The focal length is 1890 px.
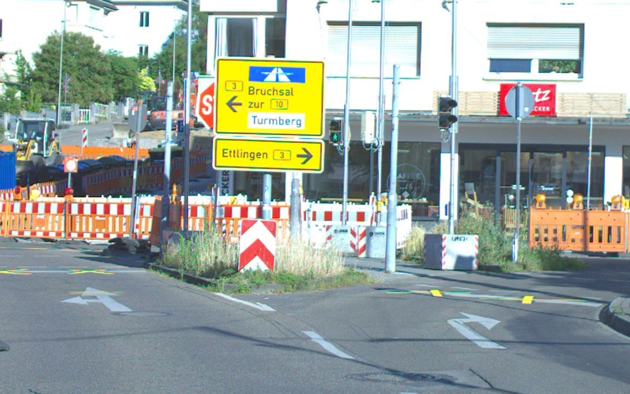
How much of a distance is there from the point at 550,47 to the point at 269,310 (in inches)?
1092

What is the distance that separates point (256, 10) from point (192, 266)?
21005mm

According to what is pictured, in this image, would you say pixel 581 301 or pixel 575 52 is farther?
pixel 575 52

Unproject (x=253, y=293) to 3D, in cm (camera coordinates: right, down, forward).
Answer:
(-84, 133, 2599)

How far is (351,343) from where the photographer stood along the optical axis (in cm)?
1873

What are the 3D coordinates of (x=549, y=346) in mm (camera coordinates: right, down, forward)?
(2312, 1462, 18589)

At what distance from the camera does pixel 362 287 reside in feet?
90.0

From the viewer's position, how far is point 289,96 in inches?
1147

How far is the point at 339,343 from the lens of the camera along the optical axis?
60.5ft

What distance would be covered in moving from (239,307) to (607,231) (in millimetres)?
20530

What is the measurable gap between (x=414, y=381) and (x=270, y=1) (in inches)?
1435

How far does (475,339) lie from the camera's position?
1924cm

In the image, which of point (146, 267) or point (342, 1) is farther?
point (342, 1)

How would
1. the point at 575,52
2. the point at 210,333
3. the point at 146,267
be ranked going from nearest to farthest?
the point at 210,333
the point at 146,267
the point at 575,52

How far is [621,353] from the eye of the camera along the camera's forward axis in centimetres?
1793

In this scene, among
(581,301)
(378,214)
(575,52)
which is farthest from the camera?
(575,52)

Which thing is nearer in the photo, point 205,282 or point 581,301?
point 581,301

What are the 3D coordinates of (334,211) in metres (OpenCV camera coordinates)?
(0.46, 0.35, 45.77)

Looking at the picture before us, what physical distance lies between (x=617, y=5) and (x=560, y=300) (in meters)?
23.7

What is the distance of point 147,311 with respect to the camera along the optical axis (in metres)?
22.3

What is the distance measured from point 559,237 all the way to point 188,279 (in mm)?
14825

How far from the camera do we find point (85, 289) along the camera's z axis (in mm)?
26080

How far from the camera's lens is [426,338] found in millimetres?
19290
